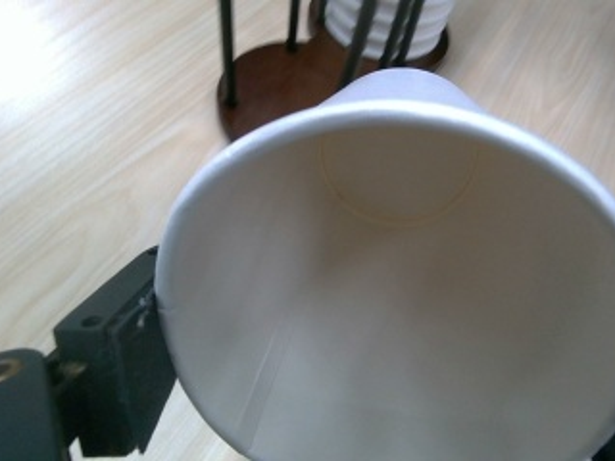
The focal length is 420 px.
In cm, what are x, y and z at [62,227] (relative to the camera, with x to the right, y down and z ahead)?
(-12.2, -0.1, 21.5)

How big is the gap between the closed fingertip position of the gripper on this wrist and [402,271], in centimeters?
1.9

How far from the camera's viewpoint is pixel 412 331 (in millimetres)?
105

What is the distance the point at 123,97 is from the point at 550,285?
0.26 meters

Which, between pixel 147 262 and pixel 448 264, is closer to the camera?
pixel 147 262

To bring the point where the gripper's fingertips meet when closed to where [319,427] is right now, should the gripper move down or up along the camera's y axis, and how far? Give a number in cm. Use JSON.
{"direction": "down", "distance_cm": 3.5}

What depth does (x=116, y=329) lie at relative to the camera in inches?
2.52

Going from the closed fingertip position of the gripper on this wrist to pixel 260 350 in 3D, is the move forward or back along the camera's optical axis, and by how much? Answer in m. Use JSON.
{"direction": "back", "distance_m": 0.017}

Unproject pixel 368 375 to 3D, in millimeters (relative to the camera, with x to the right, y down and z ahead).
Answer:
(15, 35, 99)

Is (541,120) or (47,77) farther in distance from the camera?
(541,120)

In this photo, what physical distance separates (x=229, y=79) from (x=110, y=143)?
0.251ft

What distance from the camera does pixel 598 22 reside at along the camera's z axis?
0.37 m

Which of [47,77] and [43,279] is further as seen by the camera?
[47,77]

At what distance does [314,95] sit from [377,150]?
0.426ft

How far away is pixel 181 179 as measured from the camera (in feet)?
0.77

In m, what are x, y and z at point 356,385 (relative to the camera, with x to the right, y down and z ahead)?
(0.012, 0.036, 0.097)

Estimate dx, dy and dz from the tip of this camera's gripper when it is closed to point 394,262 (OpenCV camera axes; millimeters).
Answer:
(11, 2, 17)

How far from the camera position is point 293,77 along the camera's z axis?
0.27m

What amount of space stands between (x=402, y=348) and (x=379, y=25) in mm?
228

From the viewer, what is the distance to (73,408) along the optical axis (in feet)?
0.21

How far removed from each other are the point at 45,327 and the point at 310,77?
0.20 meters

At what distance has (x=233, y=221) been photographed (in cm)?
8.6

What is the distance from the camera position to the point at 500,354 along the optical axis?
0.285 ft

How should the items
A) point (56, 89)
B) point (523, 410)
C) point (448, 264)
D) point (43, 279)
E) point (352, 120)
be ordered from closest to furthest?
point (352, 120) → point (523, 410) → point (448, 264) → point (43, 279) → point (56, 89)

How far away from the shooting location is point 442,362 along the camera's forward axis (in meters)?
0.10

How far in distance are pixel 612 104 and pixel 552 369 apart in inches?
13.15

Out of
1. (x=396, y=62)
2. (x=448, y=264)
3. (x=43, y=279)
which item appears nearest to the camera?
(x=448, y=264)
